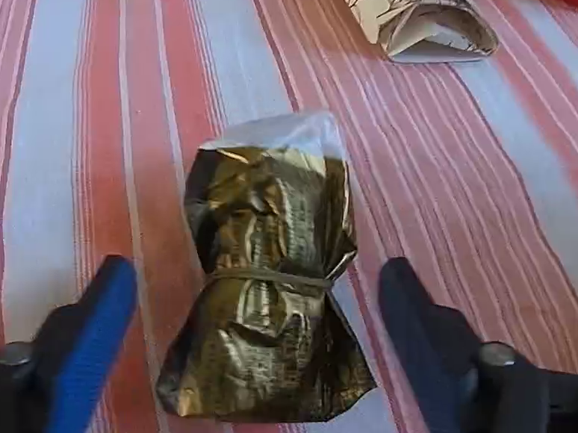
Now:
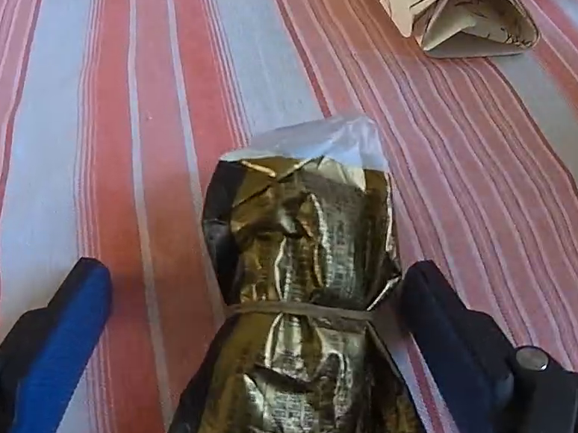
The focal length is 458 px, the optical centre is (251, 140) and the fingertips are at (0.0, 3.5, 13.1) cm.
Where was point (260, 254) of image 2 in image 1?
[233, 229]
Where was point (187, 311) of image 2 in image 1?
[171, 277]
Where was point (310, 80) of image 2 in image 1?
[282, 79]
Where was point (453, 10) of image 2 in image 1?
[417, 19]
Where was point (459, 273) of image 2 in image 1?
[412, 255]
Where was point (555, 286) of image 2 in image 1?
[500, 271]
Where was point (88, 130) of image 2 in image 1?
[83, 123]
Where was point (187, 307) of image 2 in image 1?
[171, 274]
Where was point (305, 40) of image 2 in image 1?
[280, 43]
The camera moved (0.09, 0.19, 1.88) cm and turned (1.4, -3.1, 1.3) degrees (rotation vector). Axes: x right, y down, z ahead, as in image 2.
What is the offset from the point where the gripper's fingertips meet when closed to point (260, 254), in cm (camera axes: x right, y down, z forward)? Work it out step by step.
In image 1: (233, 229)
Lens distortion: too large to triangulate
Estimated depth ≈ 9.7 cm
Right of the camera = (x - centre x) · depth / focal length = (260 - 251) · 9.7 / 458 = 0.2 cm
Down from the camera = (y - centre y) · depth / focal length = (254 - 140) · 9.7 / 458 = 2.4 cm
Offset = (right, down, depth) - fingertips = (0.2, 2.4, 9.7) - (0.0, 3.5, 13.1) = (0.2, -1.1, -3.4) cm
Would the fingertips close on that exact spot? no
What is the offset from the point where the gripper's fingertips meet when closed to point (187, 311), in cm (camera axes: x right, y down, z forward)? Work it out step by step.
In image 1: (171, 277)
Lens distortion: too large to triangulate
Estimated depth ≈ 11.3 cm
Right of the camera ≈ -1.7 cm
Down from the camera ≈ 4.5 cm
Offset = (right, down, depth) - fingertips = (-1.7, 4.5, 11.3) - (0.0, 3.5, 13.1) = (-1.7, 1.0, -1.8) cm
Would the fingertips close on that exact spot? yes
